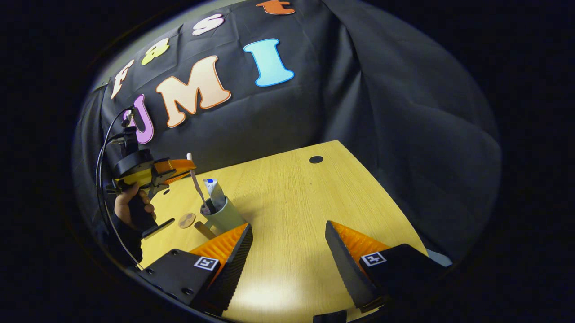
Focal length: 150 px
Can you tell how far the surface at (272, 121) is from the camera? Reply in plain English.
The estimated depth of the surface at (272, 121) from the camera is 0.605 metres.

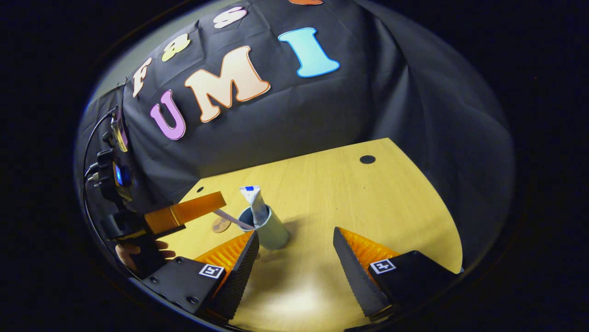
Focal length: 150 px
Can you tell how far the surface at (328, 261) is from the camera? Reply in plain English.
The estimated depth of the surface at (328, 261) from the camera is 0.219 metres.

